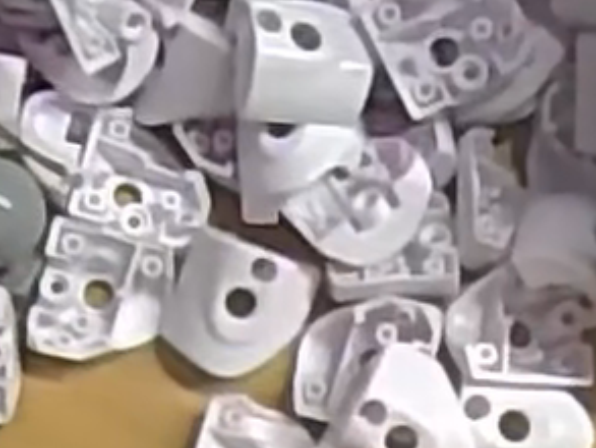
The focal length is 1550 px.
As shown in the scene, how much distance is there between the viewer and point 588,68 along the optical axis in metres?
0.377

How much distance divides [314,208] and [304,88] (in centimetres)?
2.8

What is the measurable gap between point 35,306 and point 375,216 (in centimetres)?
8.3

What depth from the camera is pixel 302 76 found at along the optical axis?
0.358m

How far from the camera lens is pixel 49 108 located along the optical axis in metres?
0.373

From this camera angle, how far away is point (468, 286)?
0.369 meters

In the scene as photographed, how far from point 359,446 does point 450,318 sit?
4.2cm

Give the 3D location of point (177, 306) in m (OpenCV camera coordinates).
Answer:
(-0.029, 0.020, 0.368)

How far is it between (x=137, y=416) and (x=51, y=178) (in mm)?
60

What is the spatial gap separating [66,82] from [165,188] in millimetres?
35

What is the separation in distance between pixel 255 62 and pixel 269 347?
0.066m

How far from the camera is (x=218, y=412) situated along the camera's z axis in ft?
1.178

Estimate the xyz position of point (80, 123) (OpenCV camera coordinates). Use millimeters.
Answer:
(-53, -24, 377)

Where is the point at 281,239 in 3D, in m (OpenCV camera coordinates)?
(-0.004, 0.004, 0.370)

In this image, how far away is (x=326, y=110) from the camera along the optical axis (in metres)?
0.363

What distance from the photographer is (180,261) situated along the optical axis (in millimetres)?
370

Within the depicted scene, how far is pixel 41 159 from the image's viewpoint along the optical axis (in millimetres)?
367

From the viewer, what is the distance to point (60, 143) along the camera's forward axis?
0.372m
